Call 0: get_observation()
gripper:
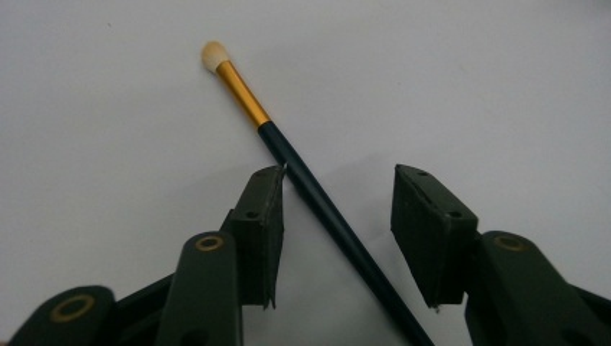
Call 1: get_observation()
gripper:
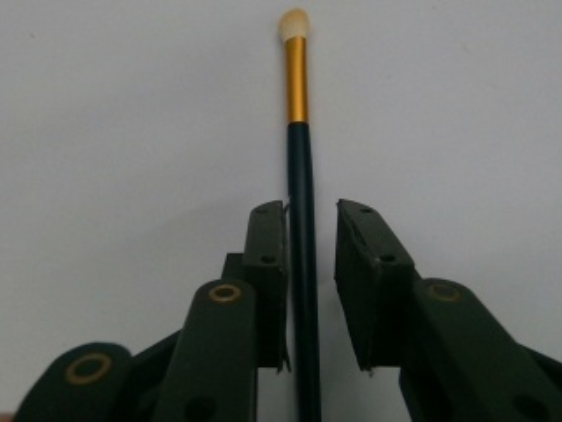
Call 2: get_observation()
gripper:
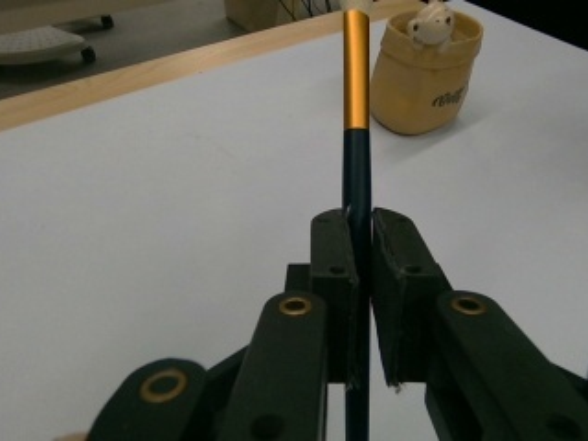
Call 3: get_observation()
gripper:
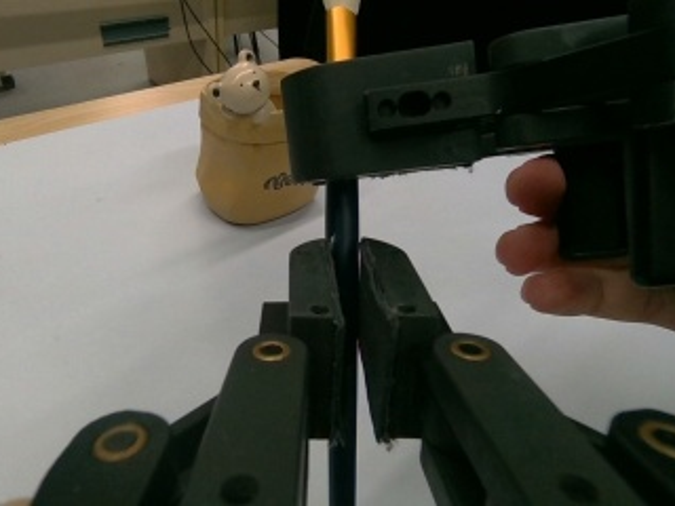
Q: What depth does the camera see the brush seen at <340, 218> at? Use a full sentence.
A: The estimated depth of the brush seen at <340, 218> from the camera is 0.093 metres.
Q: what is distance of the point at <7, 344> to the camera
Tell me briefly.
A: The camera depth at the point at <7, 344> is 0.209 metres.
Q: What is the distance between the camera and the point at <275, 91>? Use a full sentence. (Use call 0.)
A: The range from the camera to the point at <275, 91> is 0.136 metres.
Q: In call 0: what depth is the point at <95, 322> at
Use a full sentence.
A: The range from the camera to the point at <95, 322> is 0.053 metres.
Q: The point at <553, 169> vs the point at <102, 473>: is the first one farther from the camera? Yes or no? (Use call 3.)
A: Yes.
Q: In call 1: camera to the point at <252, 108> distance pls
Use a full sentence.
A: The distance from the camera to the point at <252, 108> is 0.134 metres.
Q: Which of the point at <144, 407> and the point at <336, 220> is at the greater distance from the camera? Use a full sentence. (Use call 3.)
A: Seen from the camera, of the point at <144, 407> and the point at <336, 220> the further one is the point at <144, 407>.
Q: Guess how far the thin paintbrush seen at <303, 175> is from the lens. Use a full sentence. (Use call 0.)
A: Relative to the camera, the thin paintbrush seen at <303, 175> sits at a depth of 0.116 metres.
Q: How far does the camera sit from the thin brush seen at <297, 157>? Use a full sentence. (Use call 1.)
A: The depth of the thin brush seen at <297, 157> is 0.123 metres.
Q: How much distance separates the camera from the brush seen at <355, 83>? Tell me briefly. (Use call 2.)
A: The brush seen at <355, 83> sits 0.095 metres from the camera.
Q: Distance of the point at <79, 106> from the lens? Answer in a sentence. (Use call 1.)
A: The distance from the camera to the point at <79, 106> comes out to 0.135 metres.
